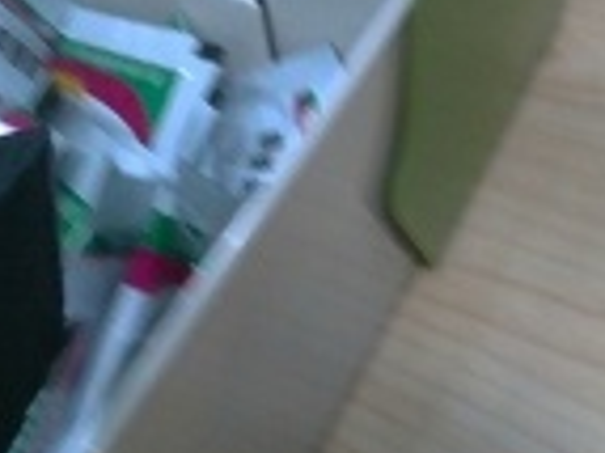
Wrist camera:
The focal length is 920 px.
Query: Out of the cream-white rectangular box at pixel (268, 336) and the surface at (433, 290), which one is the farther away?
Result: The surface at (433, 290)
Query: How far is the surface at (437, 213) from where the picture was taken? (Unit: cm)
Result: About 24.3 centimeters
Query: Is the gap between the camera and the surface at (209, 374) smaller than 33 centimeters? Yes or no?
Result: Yes
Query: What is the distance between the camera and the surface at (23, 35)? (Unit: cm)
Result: About 25.2 centimeters
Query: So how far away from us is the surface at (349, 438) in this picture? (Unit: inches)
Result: About 9.6 inches
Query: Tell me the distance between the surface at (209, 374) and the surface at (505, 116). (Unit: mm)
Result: About 164 millimeters
